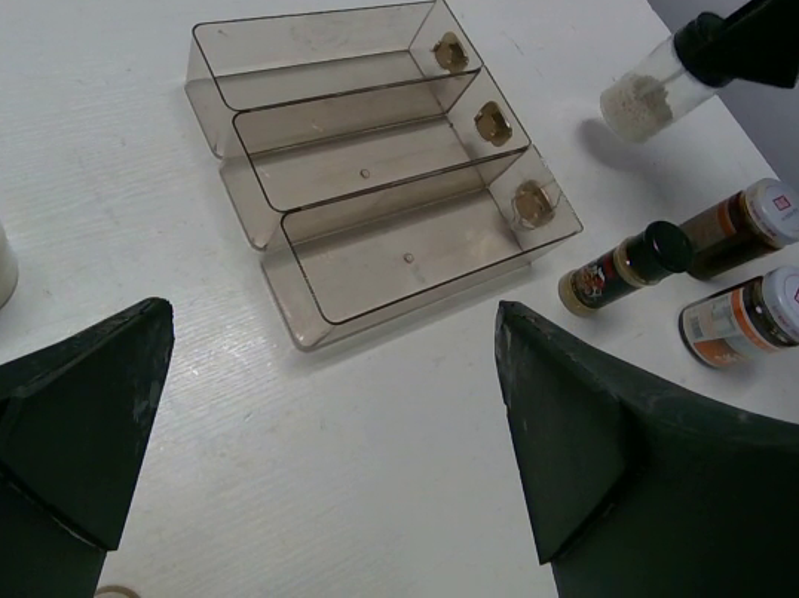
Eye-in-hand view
**To grasp the dark bottle at 651,255, what opening width is needed?**
Something like 3.4 cm.

**Looking at this photo, what's the depth of the small jar at 775,312?**
44.8 cm or so.

**In the real world, how long is the dark bottle at 651,255?**
That's around 10.9 cm.

**What's the camera depth reading for the dark bottle at 651,255?**
Somewhere near 41.1 cm.

